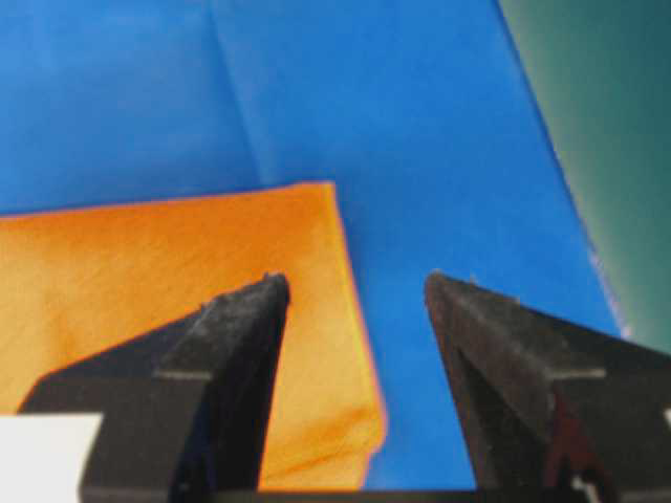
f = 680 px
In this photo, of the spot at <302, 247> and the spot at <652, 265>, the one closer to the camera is the spot at <302, 247>.
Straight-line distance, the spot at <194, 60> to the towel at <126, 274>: 11.8 cm.
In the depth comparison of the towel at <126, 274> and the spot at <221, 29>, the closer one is the towel at <126, 274>.
